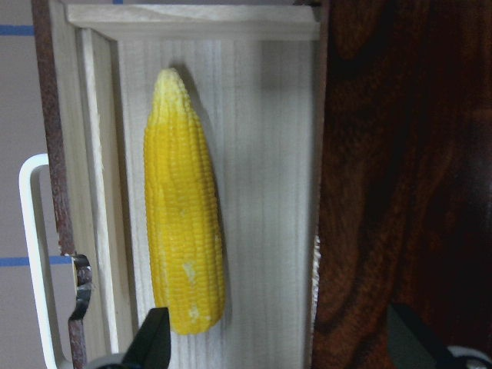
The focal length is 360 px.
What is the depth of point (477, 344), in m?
0.23
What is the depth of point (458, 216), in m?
0.21
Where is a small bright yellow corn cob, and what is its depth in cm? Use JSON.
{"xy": [183, 230], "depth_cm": 23.2}
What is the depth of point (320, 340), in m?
0.21
